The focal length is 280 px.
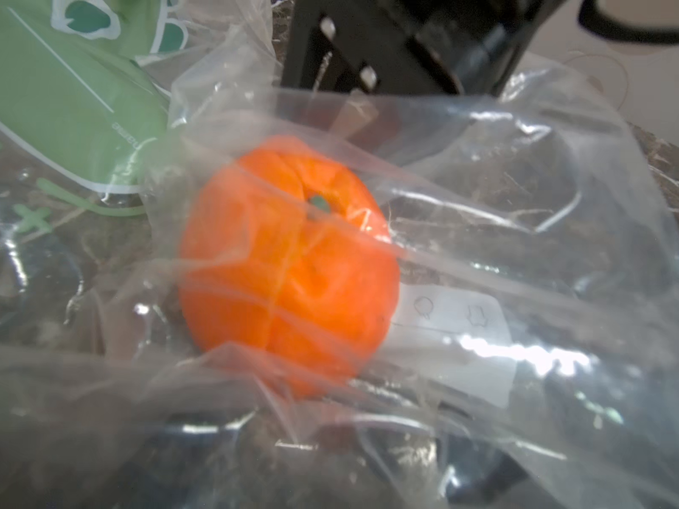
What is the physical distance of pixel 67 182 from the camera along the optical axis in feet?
0.433

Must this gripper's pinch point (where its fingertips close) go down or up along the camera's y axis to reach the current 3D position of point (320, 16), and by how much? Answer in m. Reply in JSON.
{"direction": "up", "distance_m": 0.123}

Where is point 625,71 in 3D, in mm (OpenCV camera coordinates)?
(375, -227, 405)

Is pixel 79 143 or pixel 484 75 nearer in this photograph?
pixel 484 75

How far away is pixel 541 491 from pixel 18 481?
178 millimetres

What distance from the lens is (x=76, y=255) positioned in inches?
4.56

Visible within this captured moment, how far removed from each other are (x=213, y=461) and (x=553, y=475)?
0.132 metres

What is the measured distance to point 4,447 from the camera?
3.14 inches

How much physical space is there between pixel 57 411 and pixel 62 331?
27 millimetres

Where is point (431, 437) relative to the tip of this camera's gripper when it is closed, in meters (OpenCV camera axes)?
(0.042, 0.016, 0.018)

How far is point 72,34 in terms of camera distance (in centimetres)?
16.1

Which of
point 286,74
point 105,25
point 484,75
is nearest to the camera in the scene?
point 484,75

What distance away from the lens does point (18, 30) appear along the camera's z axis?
0.146 metres

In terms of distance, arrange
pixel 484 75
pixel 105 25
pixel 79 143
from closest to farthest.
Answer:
1. pixel 484 75
2. pixel 79 143
3. pixel 105 25

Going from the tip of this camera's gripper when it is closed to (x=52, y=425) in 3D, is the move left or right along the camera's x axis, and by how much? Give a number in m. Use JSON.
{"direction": "left", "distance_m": 0.086}

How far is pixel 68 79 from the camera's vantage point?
15.1 centimetres

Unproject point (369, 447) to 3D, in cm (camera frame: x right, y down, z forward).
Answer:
(1.1, 6.7, 10.7)

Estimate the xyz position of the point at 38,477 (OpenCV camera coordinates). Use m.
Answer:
(-0.090, 0.063, 0.079)

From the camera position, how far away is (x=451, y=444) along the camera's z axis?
0.282 feet

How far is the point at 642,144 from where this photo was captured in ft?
1.159

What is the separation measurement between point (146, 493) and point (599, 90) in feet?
1.987

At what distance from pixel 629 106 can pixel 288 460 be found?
58.3cm

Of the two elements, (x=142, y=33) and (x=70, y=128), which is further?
(x=142, y=33)

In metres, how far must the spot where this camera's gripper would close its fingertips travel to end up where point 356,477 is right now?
0.028

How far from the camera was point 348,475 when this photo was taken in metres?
0.101

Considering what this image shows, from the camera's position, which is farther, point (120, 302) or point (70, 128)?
point (70, 128)
